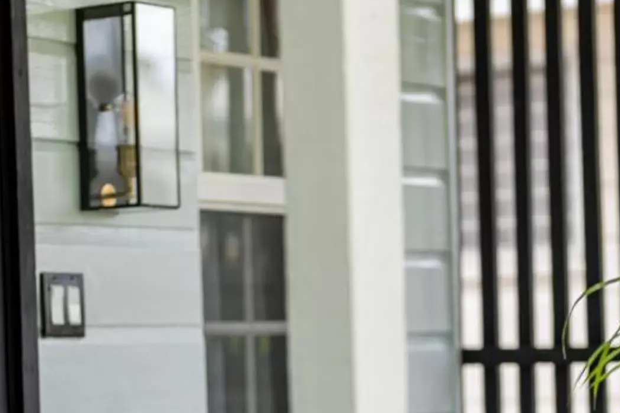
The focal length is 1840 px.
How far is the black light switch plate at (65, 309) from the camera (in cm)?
376.4
